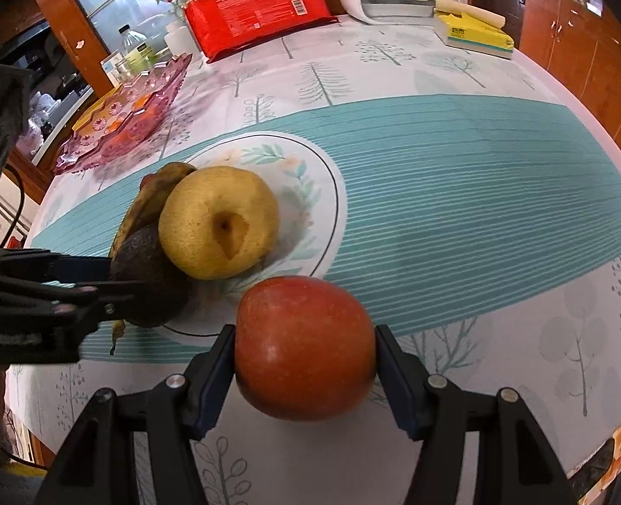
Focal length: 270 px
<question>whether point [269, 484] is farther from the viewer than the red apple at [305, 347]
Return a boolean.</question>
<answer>true</answer>
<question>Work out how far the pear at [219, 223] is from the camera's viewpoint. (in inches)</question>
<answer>5.2</answer>
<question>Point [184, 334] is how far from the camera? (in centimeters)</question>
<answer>16.1</answer>
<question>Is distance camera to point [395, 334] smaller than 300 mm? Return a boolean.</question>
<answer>true</answer>
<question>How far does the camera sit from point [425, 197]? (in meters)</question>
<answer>0.175</answer>
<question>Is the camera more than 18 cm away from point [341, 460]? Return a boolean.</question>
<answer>false</answer>
